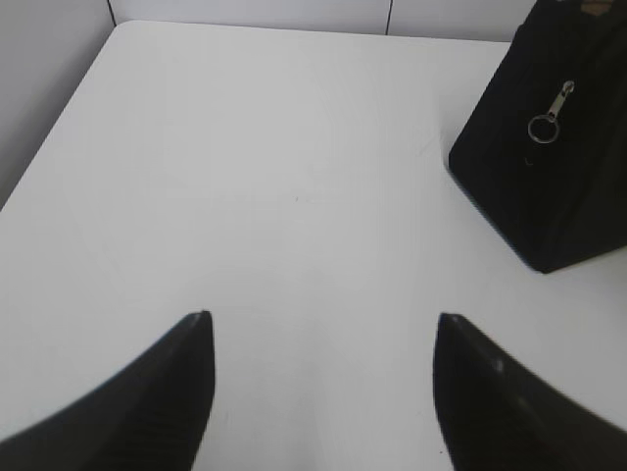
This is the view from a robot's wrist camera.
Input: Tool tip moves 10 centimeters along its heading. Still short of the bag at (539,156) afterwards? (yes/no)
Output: Yes.
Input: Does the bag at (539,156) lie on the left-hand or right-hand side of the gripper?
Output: Right.
